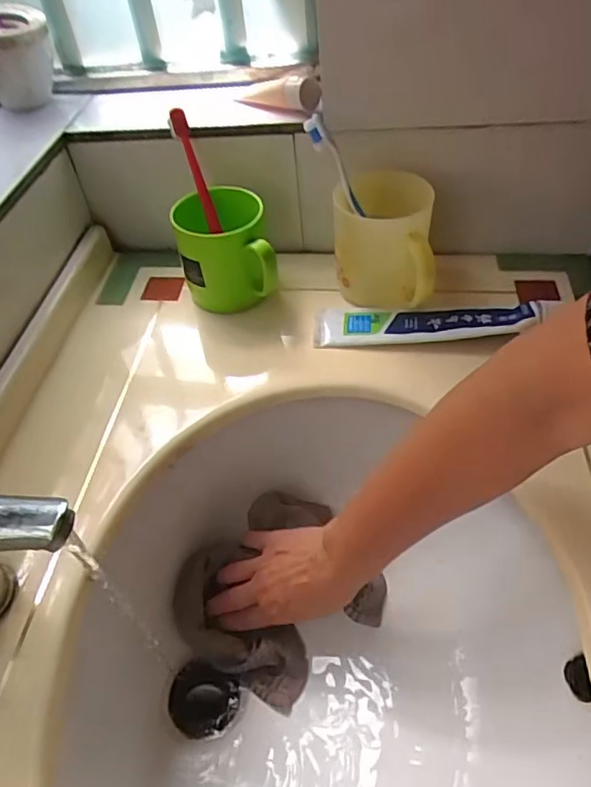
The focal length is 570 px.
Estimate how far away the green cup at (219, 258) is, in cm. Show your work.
Endpoints: (210, 188), (241, 311)
True size: about 12.2 cm
Size in the image = sqrt((241 - 210)^2 + (311 - 188)^2) = 127 px
Depth = focal length * true size / size in the image = 570 * 12.2 / 127 = 54.8 cm
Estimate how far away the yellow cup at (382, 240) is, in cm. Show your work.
Endpoints: (383, 170), (383, 309)
True size: about 13.0 cm
Size in the image = 309 - 170 = 139 px
Depth = focal length * true size / size in the image = 570 * 13.0 / 139 = 53.3 cm
